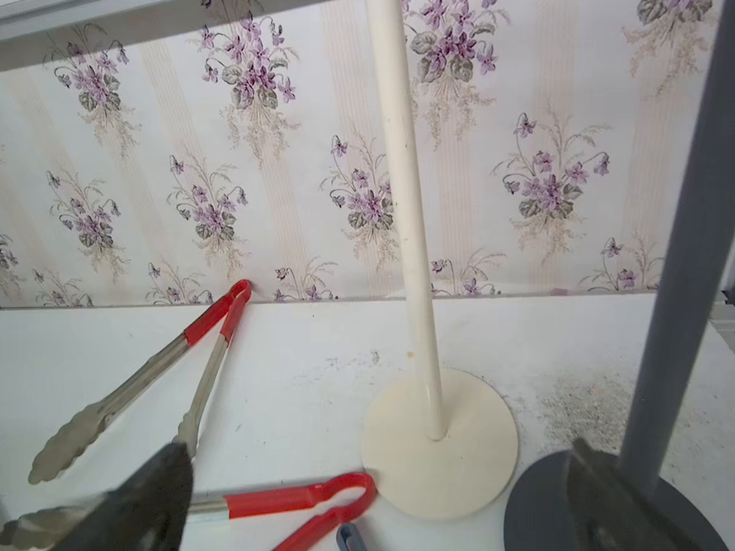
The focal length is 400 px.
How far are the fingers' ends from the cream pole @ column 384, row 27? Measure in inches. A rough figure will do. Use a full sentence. The cream pole @ column 384, row 27 is located 7 inches from the end effector's fingertips.
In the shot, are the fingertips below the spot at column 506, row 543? No.
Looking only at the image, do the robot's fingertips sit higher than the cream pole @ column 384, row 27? No.
